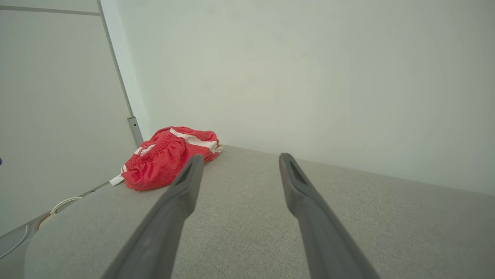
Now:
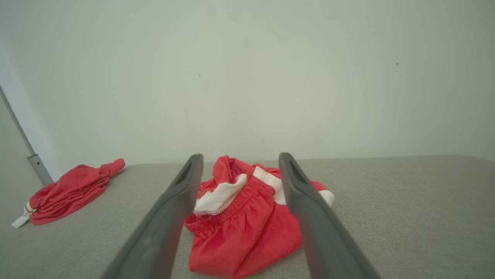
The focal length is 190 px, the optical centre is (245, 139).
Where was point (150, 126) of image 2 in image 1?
[235, 108]
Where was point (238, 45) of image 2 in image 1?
[362, 21]
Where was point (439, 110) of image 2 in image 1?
out of view
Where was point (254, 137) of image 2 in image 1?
[354, 140]
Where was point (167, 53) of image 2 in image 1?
[268, 29]
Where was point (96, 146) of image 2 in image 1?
[182, 118]
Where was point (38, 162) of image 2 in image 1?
[135, 124]
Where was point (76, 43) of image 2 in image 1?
[179, 16]
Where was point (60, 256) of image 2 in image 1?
hidden
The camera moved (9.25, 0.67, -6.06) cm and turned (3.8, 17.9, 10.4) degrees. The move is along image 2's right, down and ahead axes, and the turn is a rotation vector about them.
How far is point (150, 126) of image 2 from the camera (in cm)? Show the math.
Match in image 1: (235, 108)
Lens distortion: small
With the camera's turn undone = (235, 108) rotated by (-3.8, -17.9, -10.4) degrees = (168, 127)
Disparity in x = 168 - 150 = 18 px
Pixels from centre = 168 - 245 = -77 px
Depth = (focal length · move right - pixels from centre · move ahead) / disparity = (190 · 9.25 - (-77) · (-6.06)) / 18 = (1757.5 - 466.62) / 18 = 1290.88 / 18 = 71.7 cm
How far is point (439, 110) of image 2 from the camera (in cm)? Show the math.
Match in image 1: out of view, so can't triangulate
Depth ≈ 46.8 cm
